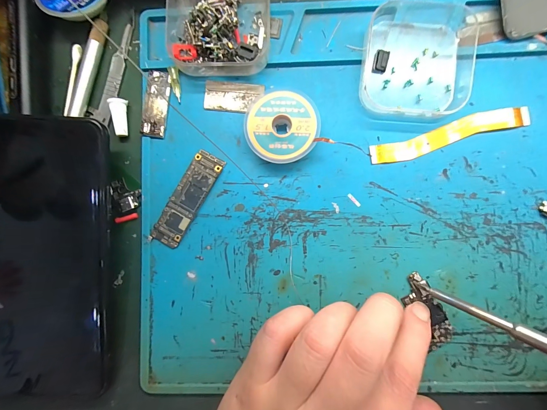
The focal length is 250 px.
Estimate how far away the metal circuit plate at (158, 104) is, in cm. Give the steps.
Opposite edges: (159, 70), (153, 137)
Real span ≈ 4.4 cm
Apparent span = √((159 − 153)² + (137 − 70)²) = 67 px
Distance from the camera = focal length × real span ÷ apparent span = 250 × 4.4 ÷ 67 = 16.4 cm
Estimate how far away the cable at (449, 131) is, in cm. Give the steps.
Opposite edges: (370, 158), (528, 111)
Real span ≈ 10.5 cm
Apparent span = √((528 − 370)² + (158 − 111)²) = 165 px
Distance from the camera = focal length × real span ÷ apparent span = 250 × 10.5 ÷ 165 = 15.9 cm
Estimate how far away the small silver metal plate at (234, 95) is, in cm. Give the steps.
Opposite edges: (205, 88), (264, 93)
Real span ≈ 3.9 cm
Apparent span = √((264 − 205)² + (93 − 88)²) = 59 px
Distance from the camera = focal length × real span ÷ apparent span = 250 × 3.9 ÷ 59 = 16.5 cm
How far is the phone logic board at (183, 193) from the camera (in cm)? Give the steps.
Opposite edges: (212, 155), (161, 243)
Real span ≈ 6.5 cm
Apparent span = √((212 − 161)² + (243 − 155)²) = 102 px
Distance from the camera = focal length × real span ÷ apparent span = 250 × 6.5 ÷ 102 = 15.9 cm
